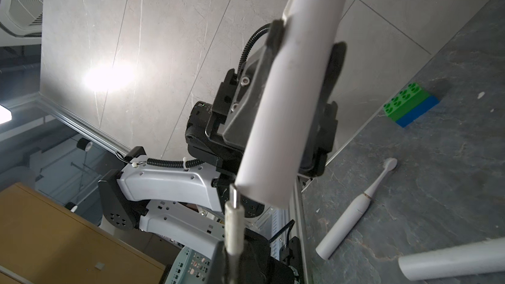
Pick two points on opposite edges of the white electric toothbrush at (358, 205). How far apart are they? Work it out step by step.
Actual size ≈ 21.3 cm
Edge pixels: (320, 256), (395, 158)
Size in pixels = sqrt((395 - 320)^2 + (256 - 158)^2) = 123 px
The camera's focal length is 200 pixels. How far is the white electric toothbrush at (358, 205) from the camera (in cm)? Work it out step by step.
Depth = focal length * actual size / size in pixels = 200 * 21.3 / 123 = 34.6 cm
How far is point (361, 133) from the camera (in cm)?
49.0
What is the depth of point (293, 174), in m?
0.08
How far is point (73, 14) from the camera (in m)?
0.58
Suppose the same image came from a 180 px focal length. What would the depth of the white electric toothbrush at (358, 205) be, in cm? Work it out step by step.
Depth = focal length * actual size / size in pixels = 180 * 21.3 / 123 = 31.2 cm
